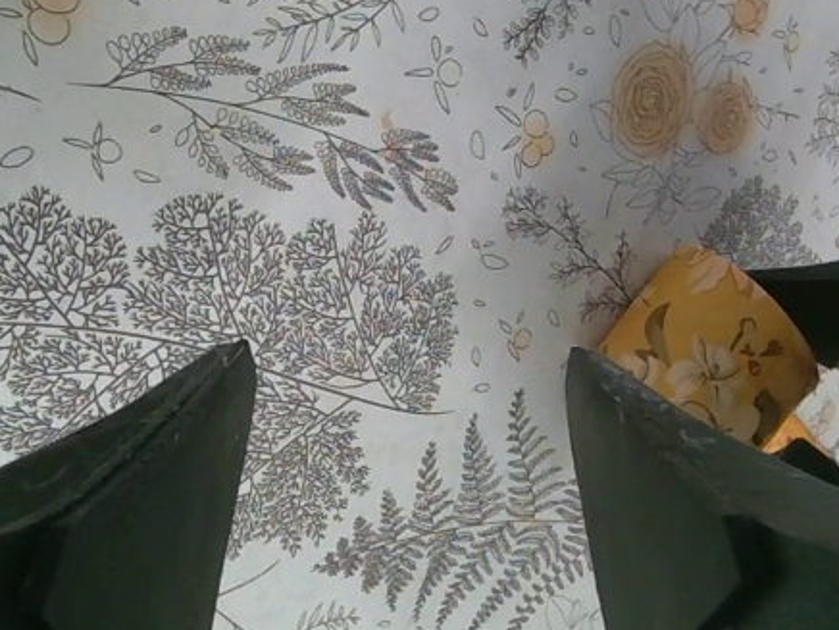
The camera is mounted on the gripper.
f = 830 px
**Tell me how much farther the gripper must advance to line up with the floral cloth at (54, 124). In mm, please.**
62

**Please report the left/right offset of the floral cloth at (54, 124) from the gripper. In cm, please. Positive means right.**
-8.0

